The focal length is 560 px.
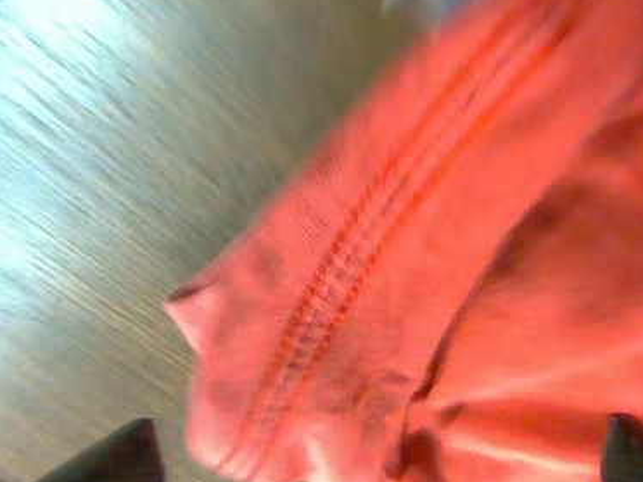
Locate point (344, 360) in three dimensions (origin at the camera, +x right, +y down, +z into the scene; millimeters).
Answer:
(6, 29, 138)

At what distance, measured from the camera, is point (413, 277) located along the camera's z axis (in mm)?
122

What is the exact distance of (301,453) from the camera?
0.532ft

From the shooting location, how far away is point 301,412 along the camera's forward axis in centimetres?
15.1

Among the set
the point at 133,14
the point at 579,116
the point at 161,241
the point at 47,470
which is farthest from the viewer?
the point at 47,470

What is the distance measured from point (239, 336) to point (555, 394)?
0.257ft

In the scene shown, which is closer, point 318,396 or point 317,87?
point 317,87

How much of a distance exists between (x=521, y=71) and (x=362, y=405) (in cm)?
9.1

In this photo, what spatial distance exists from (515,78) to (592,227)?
0.033 metres

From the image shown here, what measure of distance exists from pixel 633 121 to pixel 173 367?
13.3cm

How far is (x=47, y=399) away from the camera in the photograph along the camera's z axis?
19.3 cm

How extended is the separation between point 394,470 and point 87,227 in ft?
0.343

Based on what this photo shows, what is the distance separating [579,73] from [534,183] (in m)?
0.022

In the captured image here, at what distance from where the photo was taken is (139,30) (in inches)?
4.60

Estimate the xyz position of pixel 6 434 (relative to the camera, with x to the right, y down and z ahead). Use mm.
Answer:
(-111, 69, 212)

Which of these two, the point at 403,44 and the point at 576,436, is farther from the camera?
the point at 576,436

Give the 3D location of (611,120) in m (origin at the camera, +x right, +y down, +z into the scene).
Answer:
(0.051, -0.021, 0.094)

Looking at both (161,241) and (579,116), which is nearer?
(579,116)

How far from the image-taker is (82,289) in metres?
0.161

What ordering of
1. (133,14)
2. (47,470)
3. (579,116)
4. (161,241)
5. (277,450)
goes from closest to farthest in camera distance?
(579,116), (133,14), (161,241), (277,450), (47,470)

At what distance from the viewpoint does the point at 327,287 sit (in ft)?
0.423

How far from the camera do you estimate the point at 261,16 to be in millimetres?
107

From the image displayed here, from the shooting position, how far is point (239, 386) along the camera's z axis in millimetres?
153
